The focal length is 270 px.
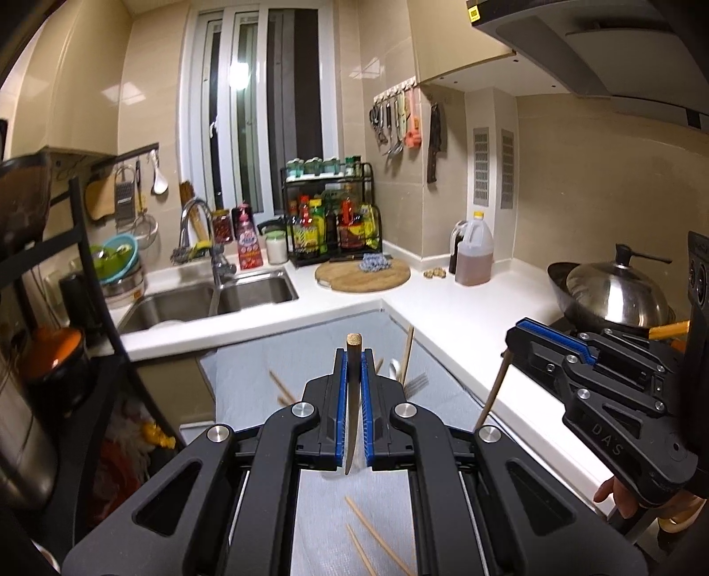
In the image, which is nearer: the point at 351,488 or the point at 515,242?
the point at 351,488

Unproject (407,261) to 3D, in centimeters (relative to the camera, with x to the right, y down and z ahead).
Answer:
(20.8, -10.6, 105.9)

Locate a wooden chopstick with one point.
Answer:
[352,398]

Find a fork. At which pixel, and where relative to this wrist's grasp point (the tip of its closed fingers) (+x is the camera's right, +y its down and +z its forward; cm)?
[414,383], offset (12.8, 16.9, 41.9)

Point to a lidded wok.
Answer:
(616,292)

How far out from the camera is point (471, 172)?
0.90 metres

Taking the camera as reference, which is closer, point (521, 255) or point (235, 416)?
point (235, 416)

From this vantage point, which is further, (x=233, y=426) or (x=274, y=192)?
(x=274, y=192)

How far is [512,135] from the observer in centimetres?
76.9

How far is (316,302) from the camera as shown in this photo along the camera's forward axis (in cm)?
82.6

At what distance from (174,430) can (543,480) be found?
1061 mm

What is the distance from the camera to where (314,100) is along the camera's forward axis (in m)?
1.11

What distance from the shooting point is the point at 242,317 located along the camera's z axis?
75.5 centimetres

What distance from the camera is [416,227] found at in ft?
3.19

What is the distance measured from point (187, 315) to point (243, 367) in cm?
62.0

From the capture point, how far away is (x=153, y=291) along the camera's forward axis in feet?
3.22

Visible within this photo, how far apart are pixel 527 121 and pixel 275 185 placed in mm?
1143

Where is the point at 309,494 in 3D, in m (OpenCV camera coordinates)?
(-0.070, 0.319, 0.328)

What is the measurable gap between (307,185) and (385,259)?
485mm

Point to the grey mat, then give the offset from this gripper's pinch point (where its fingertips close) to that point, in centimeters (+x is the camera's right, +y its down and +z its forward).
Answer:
(266, 367), offset (-21.5, 15.8, 48.6)

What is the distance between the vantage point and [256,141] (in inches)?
43.55
